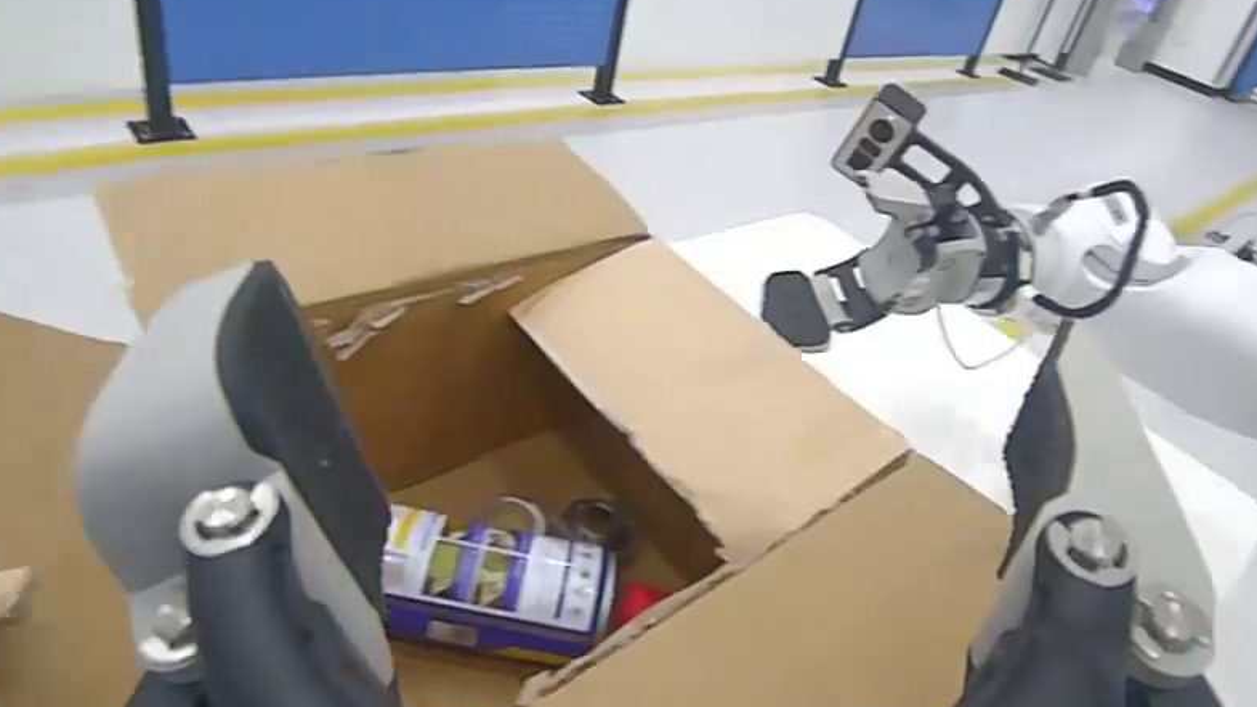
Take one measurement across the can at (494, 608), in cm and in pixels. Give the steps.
Real size: about 6.1 cm
Edges: (488, 652), (507, 532)
Size in the image = sqrt((507 - 488)^2 + (652 - 532)^2) = 121 px
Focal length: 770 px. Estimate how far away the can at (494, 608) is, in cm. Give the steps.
Depth = focal length * real size / size in the image = 770 * 6.1 / 121 = 38.8 cm
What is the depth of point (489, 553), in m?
0.405
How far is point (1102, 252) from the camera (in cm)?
48.4
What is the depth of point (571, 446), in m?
0.563
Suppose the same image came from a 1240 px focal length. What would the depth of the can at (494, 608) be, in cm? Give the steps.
Depth = focal length * real size / size in the image = 1240 * 6.1 / 121 = 62.5 cm
